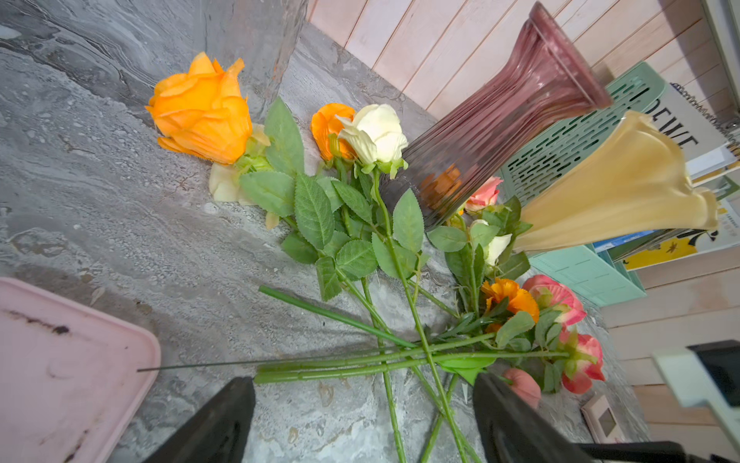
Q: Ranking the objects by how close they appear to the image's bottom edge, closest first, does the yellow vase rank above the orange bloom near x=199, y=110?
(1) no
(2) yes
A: 2
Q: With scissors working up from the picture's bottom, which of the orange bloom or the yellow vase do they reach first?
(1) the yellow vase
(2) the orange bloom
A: 1
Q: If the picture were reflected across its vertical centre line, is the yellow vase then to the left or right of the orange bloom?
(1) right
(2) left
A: 2
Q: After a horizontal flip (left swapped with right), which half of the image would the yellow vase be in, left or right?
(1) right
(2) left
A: 2
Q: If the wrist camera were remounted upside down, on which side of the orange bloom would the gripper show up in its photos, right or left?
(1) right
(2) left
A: 2
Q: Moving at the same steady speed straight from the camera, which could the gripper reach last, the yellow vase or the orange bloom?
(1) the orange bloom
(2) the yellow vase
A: 2
